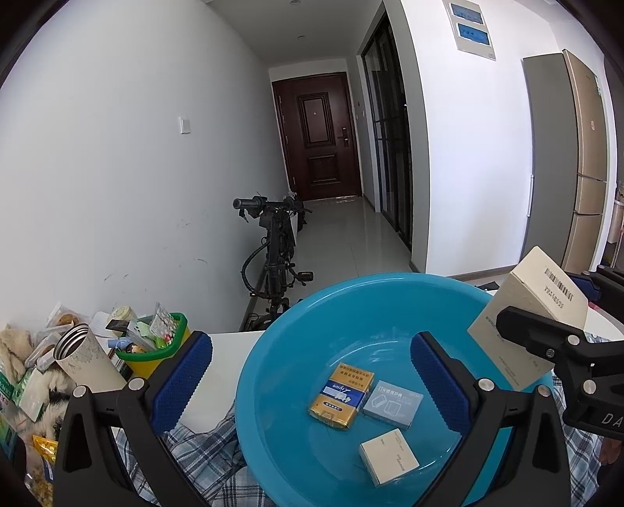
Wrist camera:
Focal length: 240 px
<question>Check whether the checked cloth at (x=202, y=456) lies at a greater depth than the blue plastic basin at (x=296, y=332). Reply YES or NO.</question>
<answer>NO</answer>
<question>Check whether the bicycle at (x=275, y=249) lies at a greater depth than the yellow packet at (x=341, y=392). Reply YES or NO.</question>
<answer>YES</answer>
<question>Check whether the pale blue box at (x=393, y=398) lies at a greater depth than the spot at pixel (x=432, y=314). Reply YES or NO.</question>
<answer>NO</answer>
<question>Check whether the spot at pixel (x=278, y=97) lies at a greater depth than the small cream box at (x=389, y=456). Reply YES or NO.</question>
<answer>YES</answer>
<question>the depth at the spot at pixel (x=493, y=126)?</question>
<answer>Somewhere near 100.1 centimeters.</answer>
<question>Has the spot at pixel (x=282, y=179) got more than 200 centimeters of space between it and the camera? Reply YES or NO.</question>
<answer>YES</answer>
